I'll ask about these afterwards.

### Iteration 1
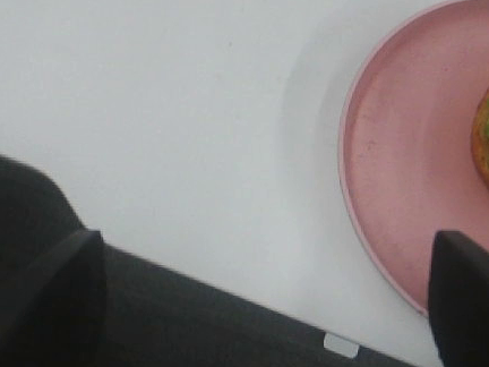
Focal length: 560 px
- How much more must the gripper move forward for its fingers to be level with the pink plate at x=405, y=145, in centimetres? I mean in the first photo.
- 20.5 cm

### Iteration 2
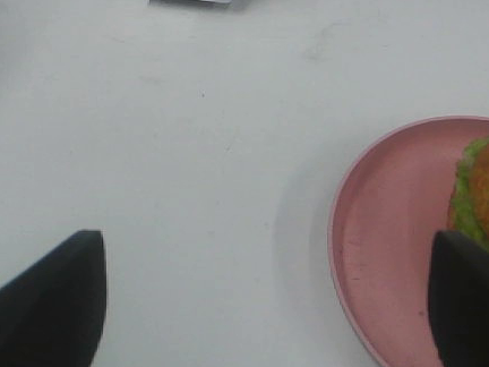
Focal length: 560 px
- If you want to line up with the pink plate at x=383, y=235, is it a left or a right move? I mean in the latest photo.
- right
